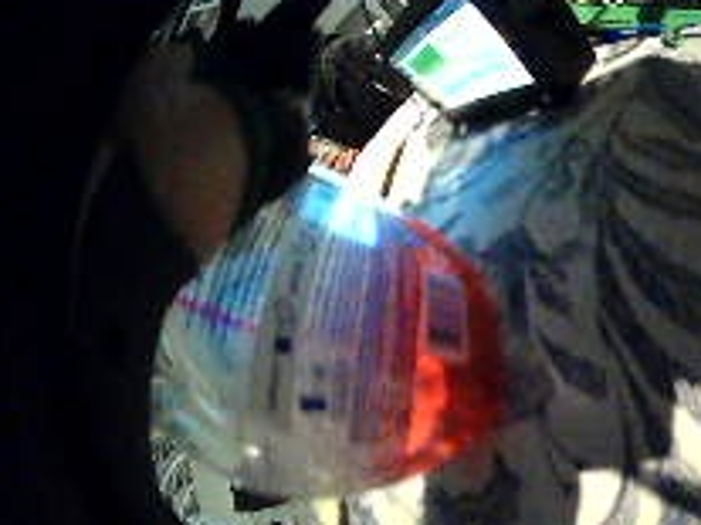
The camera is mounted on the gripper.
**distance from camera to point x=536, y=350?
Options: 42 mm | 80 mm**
80 mm

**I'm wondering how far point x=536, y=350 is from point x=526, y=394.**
17 mm

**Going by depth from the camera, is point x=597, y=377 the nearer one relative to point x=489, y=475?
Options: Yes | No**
Yes

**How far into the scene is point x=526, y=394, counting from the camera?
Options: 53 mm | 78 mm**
78 mm

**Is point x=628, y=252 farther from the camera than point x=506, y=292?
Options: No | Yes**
No

